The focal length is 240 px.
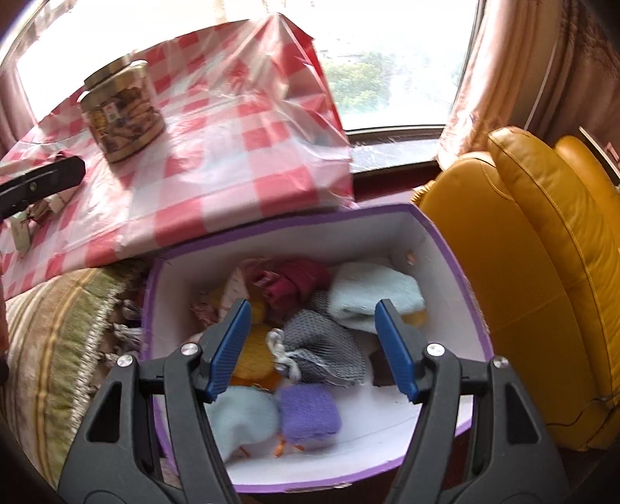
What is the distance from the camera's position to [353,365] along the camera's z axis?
23.8cm

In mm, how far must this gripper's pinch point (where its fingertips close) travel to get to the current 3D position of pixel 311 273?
154

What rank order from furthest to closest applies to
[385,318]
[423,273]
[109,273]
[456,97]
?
[456,97], [423,273], [109,273], [385,318]

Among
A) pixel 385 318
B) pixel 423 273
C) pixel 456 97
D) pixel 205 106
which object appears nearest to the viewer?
pixel 385 318

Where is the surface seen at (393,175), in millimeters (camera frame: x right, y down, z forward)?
(388, -321, 1086)

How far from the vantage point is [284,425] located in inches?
7.25

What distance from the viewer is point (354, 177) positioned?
1016 millimetres

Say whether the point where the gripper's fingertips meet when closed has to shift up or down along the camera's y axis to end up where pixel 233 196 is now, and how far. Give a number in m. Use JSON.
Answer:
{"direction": "up", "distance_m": 0.080}

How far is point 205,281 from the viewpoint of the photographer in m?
0.281

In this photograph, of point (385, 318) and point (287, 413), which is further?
point (287, 413)

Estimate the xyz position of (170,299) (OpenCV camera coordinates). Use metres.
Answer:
(-0.162, 0.065, 0.230)

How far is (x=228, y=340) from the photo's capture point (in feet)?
0.263

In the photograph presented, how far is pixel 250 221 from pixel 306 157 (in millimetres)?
92

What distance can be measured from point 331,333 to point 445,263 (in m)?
0.143

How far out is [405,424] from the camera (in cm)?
21.2

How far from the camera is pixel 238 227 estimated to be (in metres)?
0.232

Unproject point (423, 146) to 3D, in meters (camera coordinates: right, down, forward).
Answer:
(0.623, -0.538, 1.173)

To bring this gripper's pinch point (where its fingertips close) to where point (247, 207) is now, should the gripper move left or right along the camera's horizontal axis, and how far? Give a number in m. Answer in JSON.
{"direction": "left", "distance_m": 0.063}

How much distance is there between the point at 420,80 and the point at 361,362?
1.372 meters

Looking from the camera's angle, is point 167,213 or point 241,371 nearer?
point 167,213

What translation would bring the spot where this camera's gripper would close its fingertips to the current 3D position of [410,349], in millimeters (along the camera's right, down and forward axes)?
(35, 3, -53)

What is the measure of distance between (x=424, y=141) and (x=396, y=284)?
1.271m

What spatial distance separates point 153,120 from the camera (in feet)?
0.967

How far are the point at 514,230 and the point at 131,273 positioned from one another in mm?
586

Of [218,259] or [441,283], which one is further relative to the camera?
[218,259]

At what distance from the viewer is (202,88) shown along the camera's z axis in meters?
0.427

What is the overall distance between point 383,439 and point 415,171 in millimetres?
1165
